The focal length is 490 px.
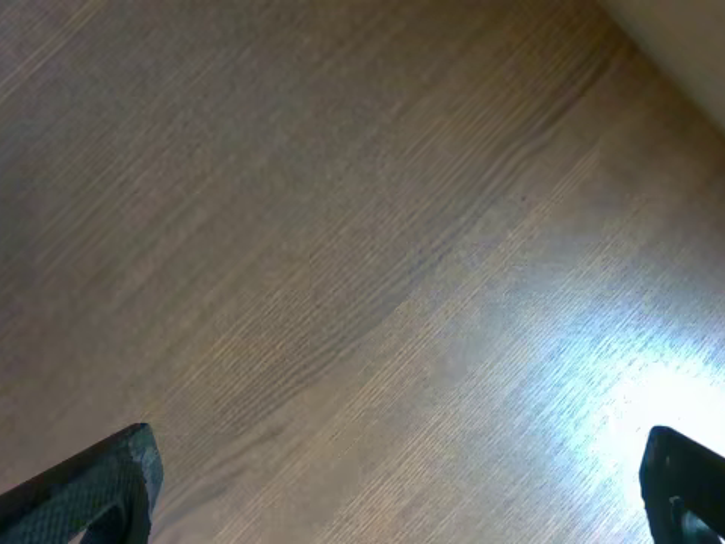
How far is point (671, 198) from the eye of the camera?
0.34m

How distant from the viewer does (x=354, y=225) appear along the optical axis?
33.6 centimetres

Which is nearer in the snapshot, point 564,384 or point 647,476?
point 647,476

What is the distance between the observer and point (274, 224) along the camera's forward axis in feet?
1.10

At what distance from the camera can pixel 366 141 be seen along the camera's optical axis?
0.34 metres

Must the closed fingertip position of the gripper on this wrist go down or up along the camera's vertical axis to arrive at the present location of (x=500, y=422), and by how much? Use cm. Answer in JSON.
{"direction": "down", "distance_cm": 7.1}

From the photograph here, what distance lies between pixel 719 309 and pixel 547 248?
0.14 meters

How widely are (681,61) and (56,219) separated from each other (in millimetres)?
434

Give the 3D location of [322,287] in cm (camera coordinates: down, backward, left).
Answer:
(1.1, -33.5, 2.6)

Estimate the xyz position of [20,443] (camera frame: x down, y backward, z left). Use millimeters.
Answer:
(109, -329, 217)

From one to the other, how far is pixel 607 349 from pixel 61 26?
431 millimetres

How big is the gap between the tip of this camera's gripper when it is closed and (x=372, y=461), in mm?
258

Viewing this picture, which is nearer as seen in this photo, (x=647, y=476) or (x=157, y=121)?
(x=647, y=476)

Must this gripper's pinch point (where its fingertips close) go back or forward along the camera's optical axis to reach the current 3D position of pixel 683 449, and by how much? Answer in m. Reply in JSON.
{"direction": "back", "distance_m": 0.017}

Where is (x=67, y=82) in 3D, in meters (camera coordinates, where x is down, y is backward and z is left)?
(-0.124, -0.333, 0.192)

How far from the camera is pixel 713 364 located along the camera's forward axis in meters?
0.34

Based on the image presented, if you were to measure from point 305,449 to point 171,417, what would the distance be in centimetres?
9.0

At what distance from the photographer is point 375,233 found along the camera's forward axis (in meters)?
0.34

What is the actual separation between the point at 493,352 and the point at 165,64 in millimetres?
295

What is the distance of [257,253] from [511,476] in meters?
0.23

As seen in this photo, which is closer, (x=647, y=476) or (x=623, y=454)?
(x=647, y=476)

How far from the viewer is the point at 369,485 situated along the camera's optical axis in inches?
13.16

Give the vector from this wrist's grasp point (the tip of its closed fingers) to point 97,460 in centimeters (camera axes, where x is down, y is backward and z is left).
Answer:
(-0.5, 1.5, 4.9)

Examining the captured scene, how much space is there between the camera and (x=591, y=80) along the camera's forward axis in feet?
1.12

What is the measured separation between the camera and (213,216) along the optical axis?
334 millimetres
